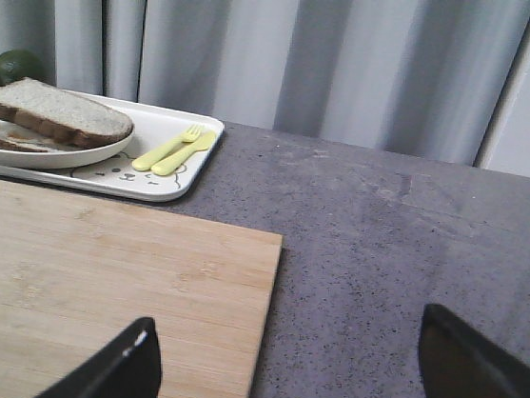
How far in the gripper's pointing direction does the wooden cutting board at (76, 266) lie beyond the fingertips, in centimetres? For the fingertips to be even with the wooden cutting board at (76, 266), the arm must advance 22 centimetres.
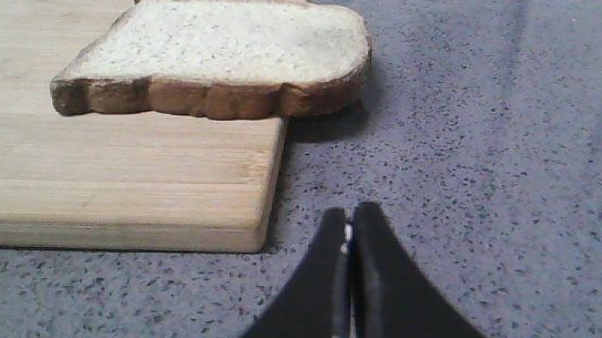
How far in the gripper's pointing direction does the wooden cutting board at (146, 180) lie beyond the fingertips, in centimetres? For the fingertips to be even with the wooden cutting board at (146, 180), the arm must advance 9 centimetres.
